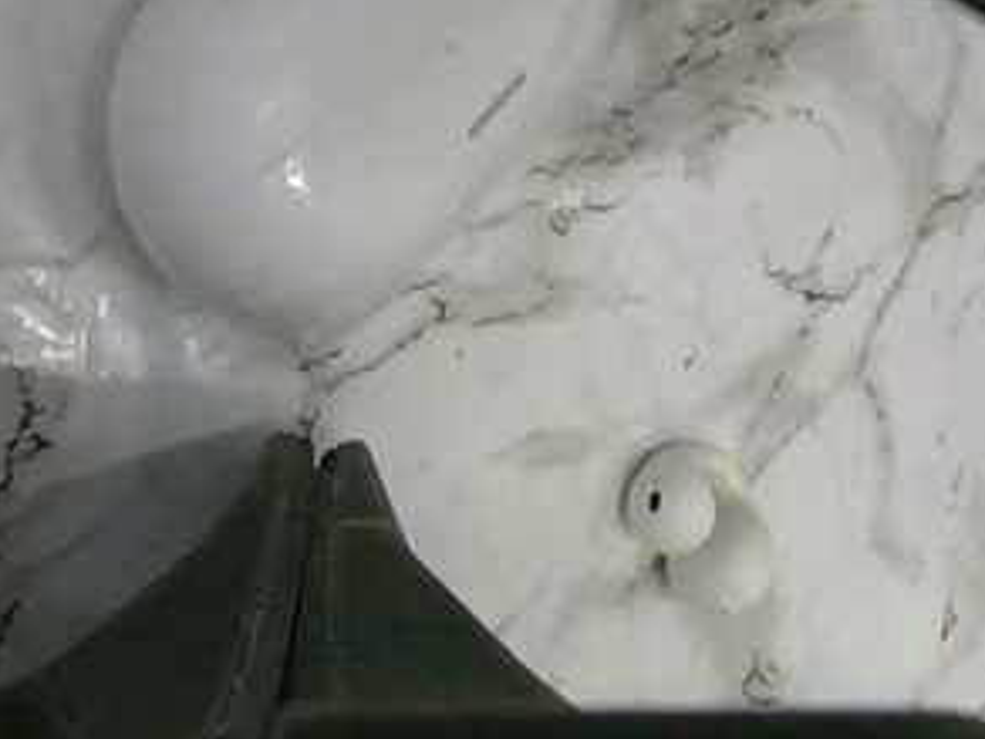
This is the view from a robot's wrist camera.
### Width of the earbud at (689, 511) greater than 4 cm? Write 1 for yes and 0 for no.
0

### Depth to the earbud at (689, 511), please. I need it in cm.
about 19.0 cm

